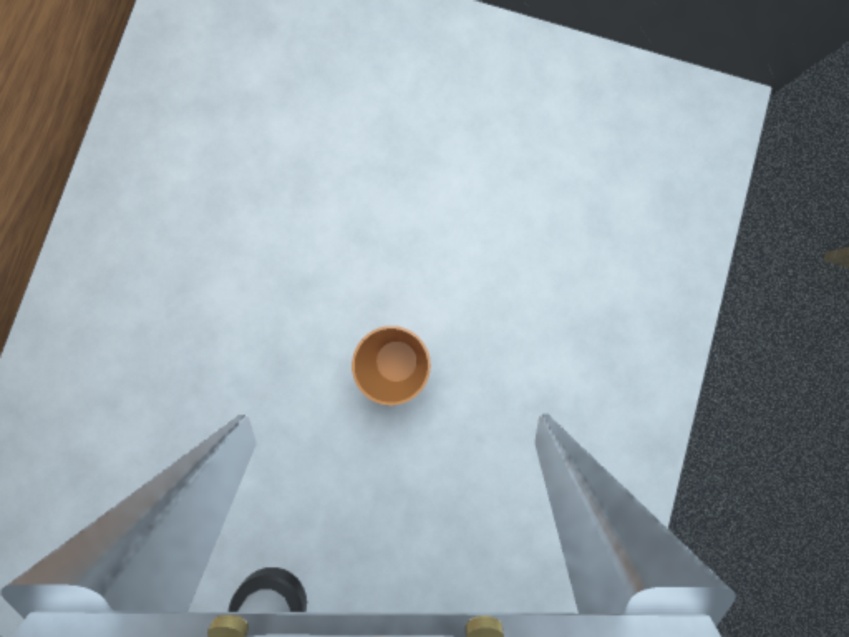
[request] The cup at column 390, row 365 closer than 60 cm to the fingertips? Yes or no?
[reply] yes
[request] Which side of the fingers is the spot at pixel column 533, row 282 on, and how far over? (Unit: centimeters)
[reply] 15.0 to the right
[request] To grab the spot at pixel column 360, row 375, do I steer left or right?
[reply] left
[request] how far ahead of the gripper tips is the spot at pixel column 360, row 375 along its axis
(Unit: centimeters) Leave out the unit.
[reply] 25.2
